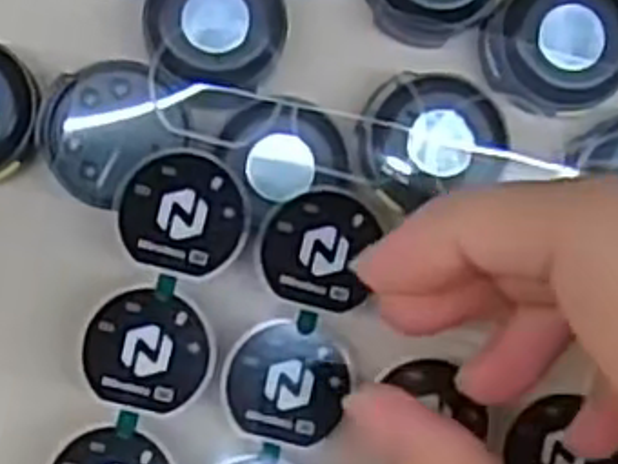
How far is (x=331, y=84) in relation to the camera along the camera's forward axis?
0.234m

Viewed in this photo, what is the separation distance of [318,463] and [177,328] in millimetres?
39

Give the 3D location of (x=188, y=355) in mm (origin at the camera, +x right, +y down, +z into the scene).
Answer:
(-24, 24, 218)

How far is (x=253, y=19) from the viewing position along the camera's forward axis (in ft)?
0.727

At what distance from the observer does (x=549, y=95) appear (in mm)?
230

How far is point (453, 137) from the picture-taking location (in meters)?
0.225

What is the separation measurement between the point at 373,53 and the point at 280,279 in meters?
0.055

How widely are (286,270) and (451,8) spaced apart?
0.064 metres

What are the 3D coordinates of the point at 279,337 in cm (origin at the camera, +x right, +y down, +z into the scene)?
(-0.6, 2.1, 22.2)

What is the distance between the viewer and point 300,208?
0.720 feet

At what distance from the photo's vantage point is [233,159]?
0.727ft

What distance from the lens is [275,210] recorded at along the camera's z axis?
0.720 ft

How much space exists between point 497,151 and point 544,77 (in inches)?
0.75

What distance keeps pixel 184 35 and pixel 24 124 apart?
0.120ft

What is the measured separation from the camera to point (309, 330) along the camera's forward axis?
222 mm

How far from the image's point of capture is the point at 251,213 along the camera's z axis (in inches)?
8.62

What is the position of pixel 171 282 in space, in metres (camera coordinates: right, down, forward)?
(-0.027, 0.010, 0.217)

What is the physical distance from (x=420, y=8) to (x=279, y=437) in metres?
0.092
